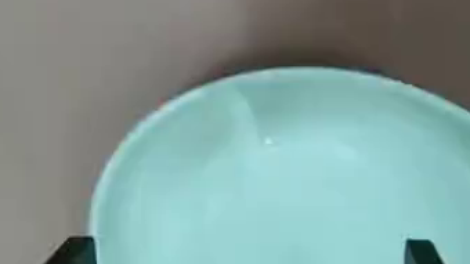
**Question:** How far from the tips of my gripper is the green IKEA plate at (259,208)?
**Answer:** 79 millimetres

